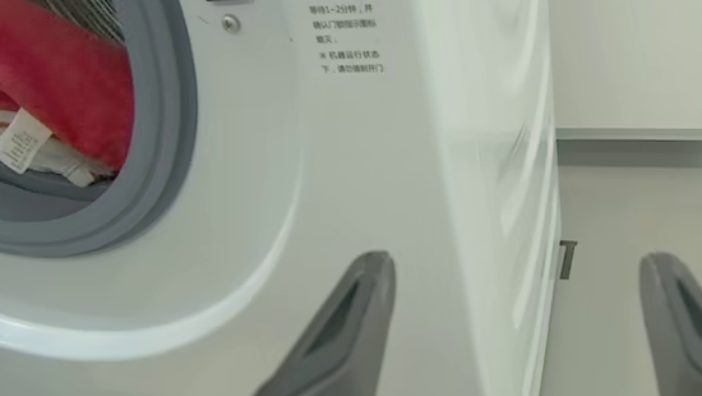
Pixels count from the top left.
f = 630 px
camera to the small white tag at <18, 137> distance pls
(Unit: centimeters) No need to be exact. 48 centimeters or so.
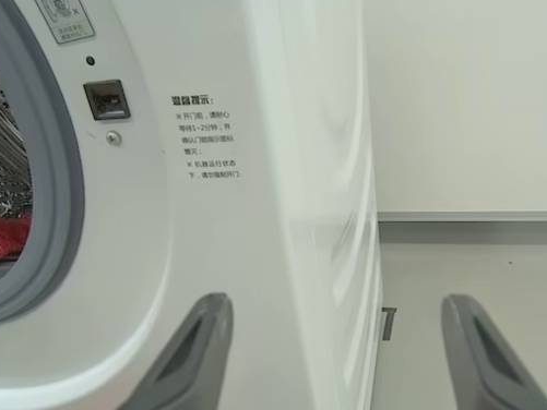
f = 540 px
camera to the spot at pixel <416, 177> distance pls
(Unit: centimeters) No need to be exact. 89 centimeters or so.
